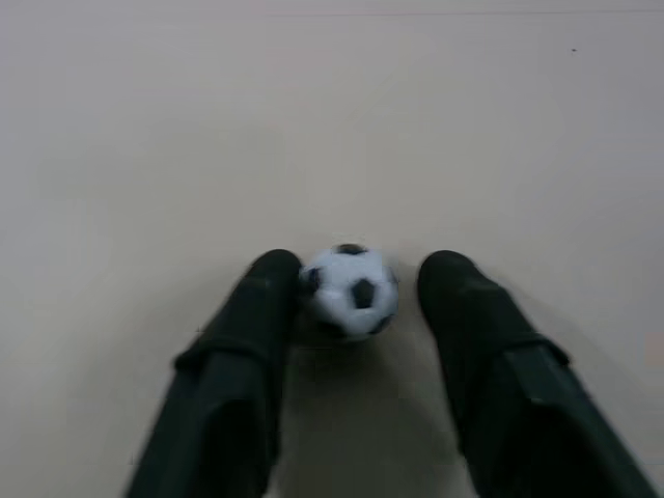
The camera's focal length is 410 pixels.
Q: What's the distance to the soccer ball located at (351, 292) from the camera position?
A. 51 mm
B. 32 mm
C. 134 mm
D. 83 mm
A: D
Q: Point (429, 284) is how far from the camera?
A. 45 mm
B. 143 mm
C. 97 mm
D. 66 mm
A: C
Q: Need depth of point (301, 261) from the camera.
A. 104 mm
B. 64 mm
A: A
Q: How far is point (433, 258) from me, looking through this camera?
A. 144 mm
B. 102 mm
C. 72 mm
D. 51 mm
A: B
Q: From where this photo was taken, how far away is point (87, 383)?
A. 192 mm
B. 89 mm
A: B
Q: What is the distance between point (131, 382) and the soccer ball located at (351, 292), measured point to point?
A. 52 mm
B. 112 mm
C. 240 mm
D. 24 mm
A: A
